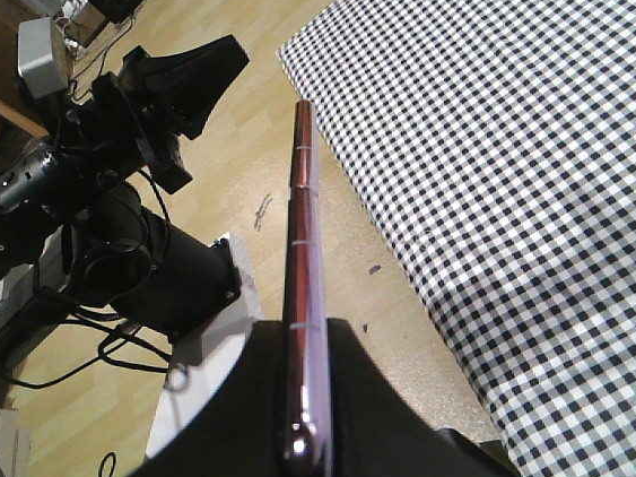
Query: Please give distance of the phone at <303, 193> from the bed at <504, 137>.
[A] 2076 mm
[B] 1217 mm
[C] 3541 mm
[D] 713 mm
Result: D
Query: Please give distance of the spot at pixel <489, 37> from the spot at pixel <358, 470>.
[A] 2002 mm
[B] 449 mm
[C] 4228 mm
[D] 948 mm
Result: D
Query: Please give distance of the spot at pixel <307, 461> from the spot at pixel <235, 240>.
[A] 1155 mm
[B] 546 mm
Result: B
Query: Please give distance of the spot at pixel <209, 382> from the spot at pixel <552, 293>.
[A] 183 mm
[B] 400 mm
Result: B
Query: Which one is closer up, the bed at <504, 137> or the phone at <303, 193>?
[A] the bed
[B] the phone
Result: B
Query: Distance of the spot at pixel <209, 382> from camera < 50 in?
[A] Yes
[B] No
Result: A
